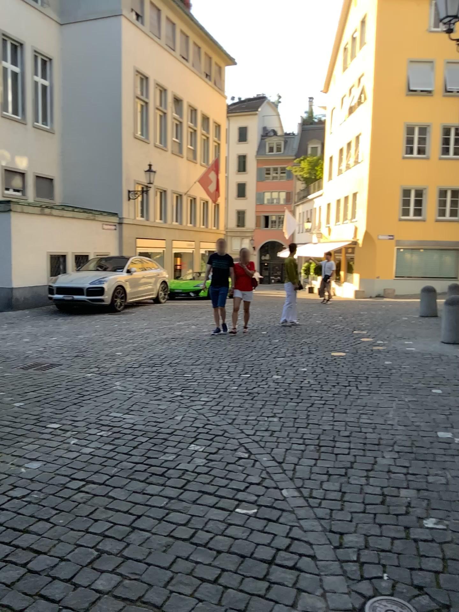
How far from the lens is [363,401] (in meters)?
4.45

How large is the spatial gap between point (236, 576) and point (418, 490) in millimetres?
1251

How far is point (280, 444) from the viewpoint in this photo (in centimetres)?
352

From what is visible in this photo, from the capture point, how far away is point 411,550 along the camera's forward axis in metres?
2.23

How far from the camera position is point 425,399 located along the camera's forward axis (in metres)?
4.45

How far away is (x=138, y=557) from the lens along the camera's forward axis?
2145 mm

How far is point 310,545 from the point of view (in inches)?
90.2

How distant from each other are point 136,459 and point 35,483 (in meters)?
0.62

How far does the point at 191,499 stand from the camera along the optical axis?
2682 mm

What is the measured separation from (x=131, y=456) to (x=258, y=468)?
82 cm

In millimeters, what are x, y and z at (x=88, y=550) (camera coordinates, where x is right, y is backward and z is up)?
(-604, -2186, -1080)

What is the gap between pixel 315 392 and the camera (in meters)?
4.79

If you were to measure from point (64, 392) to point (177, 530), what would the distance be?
278 centimetres

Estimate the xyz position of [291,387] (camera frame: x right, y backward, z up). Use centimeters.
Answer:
(62, -498, -86)

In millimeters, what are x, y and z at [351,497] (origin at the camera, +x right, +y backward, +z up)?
(663, -2736, -1068)

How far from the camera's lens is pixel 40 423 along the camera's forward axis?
153 inches
